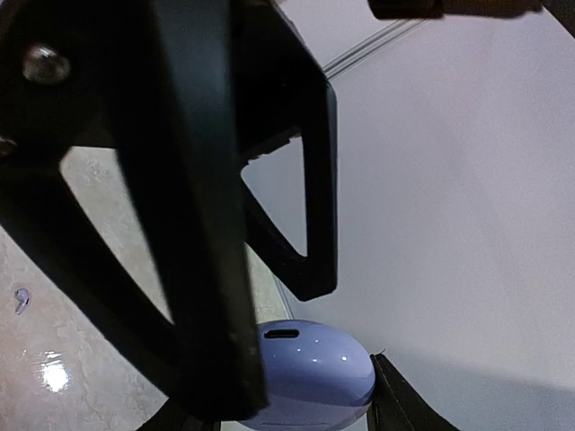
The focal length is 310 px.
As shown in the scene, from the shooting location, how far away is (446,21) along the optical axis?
578 mm

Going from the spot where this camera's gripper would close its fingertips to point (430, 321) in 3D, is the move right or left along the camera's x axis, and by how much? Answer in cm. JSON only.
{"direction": "right", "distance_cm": 29.7}

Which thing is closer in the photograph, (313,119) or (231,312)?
(231,312)

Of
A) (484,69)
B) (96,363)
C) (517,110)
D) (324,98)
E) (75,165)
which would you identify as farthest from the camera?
(484,69)

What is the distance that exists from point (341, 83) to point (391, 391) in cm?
75.3

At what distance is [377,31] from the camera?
64.4 centimetres

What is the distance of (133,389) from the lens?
0.331 meters

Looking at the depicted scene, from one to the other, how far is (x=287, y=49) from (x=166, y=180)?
68 mm

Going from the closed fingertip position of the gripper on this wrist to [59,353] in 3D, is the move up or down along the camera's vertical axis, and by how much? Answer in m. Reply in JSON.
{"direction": "down", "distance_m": 0.117}

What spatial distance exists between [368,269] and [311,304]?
167mm

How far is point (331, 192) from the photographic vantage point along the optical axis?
0.101 metres

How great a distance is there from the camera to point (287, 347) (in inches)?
2.85

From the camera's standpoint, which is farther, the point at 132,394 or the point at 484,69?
the point at 484,69

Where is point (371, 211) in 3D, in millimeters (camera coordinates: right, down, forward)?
(181, -7, 658)

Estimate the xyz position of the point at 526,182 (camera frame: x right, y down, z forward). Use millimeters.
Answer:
(480, -64, 487)

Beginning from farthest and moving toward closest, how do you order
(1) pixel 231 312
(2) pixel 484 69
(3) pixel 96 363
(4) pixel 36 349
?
(2) pixel 484 69, (3) pixel 96 363, (4) pixel 36 349, (1) pixel 231 312

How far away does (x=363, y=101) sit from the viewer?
0.681m

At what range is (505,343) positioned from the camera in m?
0.482

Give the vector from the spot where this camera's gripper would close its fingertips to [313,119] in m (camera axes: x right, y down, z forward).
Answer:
(0.007, -0.085, 0.008)

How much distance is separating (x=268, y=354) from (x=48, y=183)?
2.55 inches

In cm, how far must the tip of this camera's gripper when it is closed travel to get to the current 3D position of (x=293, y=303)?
66.5

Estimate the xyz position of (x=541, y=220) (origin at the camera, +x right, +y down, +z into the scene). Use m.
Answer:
(0.503, 0.012, 0.467)

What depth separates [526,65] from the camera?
48.0 centimetres

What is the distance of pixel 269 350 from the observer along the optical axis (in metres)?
0.074

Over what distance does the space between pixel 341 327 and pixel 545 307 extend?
1.509ft

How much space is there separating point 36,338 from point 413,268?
66.0 cm

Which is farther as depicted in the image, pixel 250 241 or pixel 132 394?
pixel 132 394
